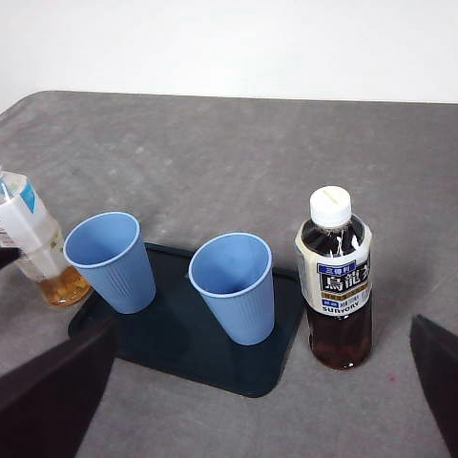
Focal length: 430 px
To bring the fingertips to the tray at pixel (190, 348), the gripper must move 8.2cm left, 22.9cm down and 29.6cm forward.
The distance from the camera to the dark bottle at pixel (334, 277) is 33.8cm.
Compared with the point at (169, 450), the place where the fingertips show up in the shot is higher.
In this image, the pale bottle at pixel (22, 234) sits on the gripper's left.
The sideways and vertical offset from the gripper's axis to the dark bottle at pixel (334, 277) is 5.5cm right and 8.7cm down.
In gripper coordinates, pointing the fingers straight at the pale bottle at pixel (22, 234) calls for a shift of 26.0cm left and 10.3cm down.
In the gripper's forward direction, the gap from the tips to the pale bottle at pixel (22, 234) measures 32.9cm.
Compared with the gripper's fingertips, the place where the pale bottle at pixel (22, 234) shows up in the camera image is higher.
